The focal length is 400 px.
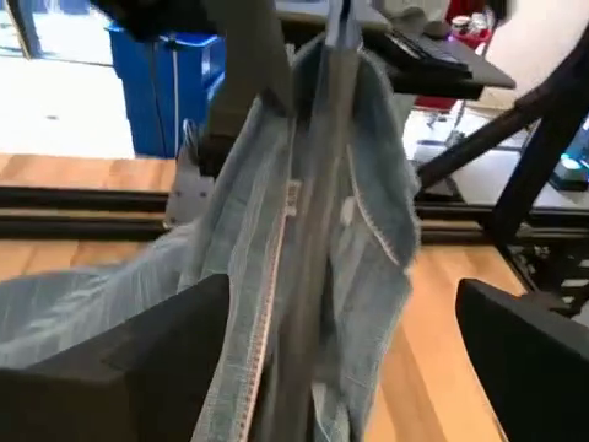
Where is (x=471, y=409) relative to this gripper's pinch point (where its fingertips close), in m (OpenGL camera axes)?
(0.149, -0.153, -0.247)

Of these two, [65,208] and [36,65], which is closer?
[65,208]

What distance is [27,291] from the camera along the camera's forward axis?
33.5 centimetres

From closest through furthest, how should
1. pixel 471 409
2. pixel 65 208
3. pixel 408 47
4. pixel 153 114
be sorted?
pixel 471 409 < pixel 65 208 < pixel 408 47 < pixel 153 114

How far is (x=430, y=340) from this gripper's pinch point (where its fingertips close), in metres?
0.34

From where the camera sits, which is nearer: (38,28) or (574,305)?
(574,305)

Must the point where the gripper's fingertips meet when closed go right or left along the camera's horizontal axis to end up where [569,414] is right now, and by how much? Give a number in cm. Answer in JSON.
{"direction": "right", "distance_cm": 3.2}

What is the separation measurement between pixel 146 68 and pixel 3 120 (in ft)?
3.24

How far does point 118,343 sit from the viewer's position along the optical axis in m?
0.07

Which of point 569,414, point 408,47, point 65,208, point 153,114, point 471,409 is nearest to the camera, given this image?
point 569,414

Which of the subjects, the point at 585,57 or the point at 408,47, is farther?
the point at 408,47

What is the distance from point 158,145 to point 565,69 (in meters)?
1.89

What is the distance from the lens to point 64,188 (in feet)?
1.65

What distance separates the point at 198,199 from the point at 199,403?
1.426ft

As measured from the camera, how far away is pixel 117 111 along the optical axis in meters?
2.42

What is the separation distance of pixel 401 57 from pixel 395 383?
68.4 centimetres

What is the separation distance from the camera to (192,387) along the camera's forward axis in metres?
0.08

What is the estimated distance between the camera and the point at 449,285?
479 millimetres

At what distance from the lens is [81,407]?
48mm

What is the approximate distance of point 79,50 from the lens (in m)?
2.76

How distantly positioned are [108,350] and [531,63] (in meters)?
3.56

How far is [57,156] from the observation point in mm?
579

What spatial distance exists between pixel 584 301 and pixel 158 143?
186.6 cm

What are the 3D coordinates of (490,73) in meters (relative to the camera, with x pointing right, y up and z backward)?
(0.435, 0.328, -0.864)

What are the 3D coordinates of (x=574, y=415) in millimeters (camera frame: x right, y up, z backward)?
(47, -33, -64)

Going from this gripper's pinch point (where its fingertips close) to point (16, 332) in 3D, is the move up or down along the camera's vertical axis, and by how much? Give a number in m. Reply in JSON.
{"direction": "down", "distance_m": 0.066}

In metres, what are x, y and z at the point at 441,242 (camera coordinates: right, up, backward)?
(0.202, -0.030, -0.538)
